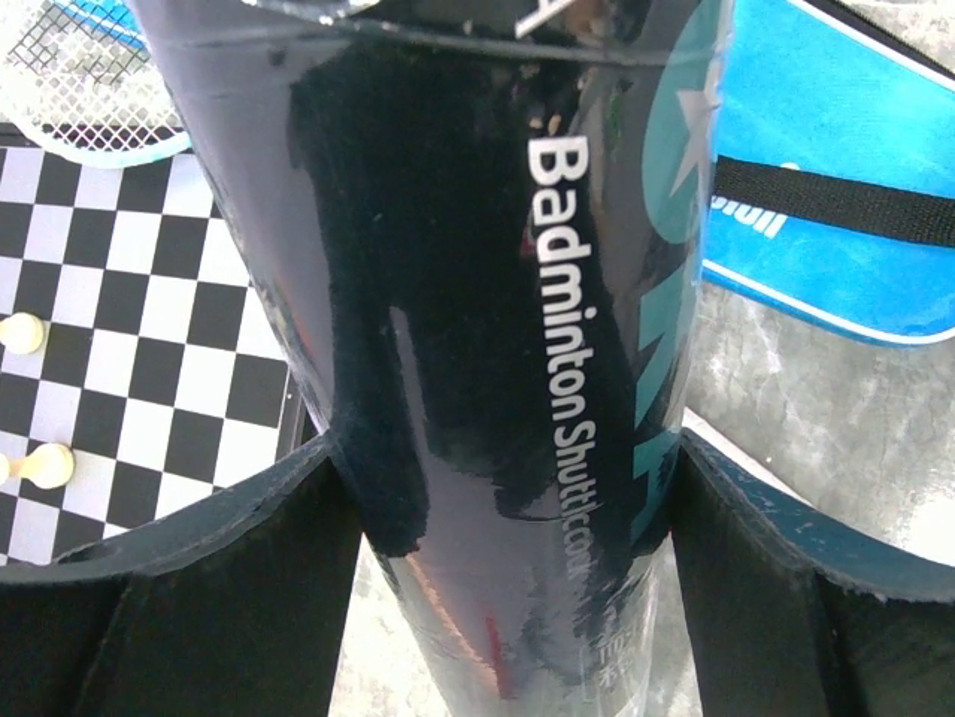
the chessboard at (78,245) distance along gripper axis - 8 in
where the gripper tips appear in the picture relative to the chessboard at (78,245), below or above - below
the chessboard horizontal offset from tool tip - left by 11 in
